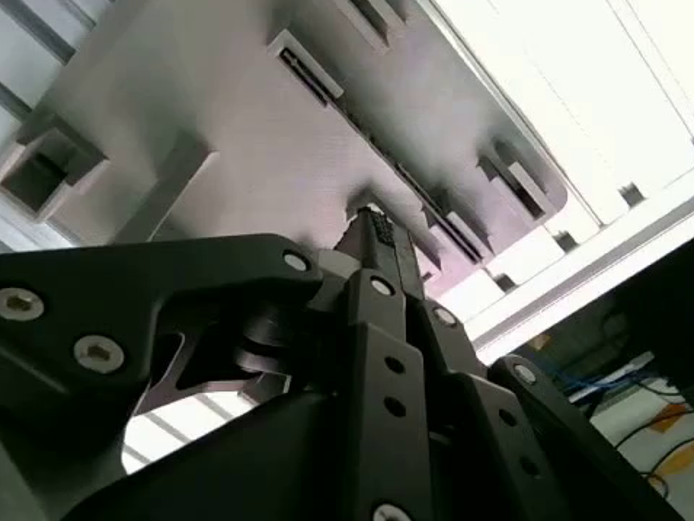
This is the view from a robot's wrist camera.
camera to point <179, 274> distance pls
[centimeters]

Roughly 9.6 centimetres

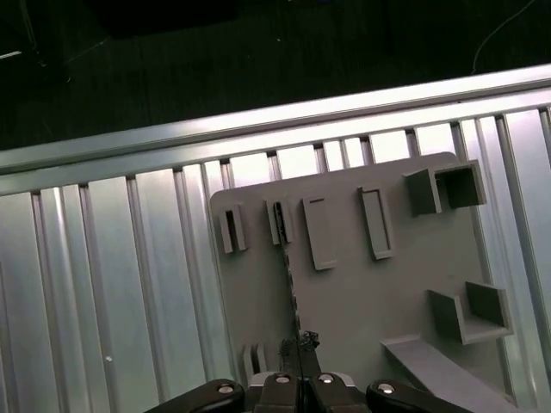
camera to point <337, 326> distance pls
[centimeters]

Roughly 27.2 centimetres

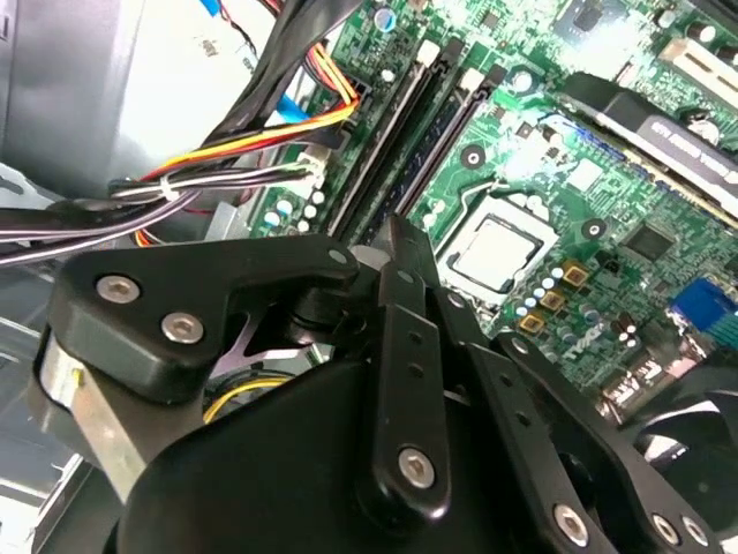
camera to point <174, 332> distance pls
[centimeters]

Roughly 7.2 centimetres

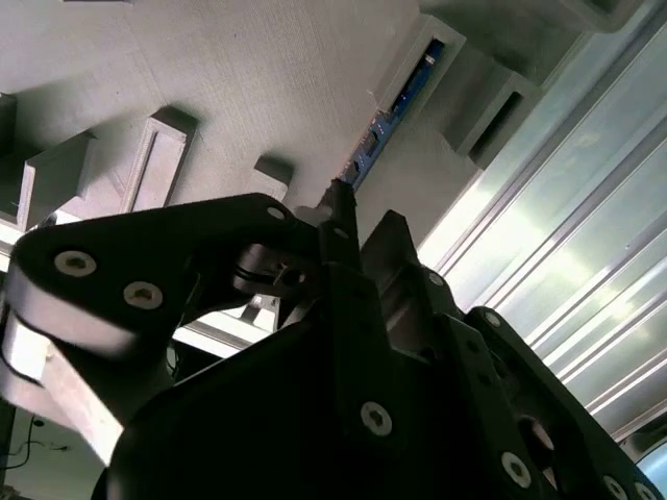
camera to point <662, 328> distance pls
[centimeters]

Roughly 24.3 centimetres

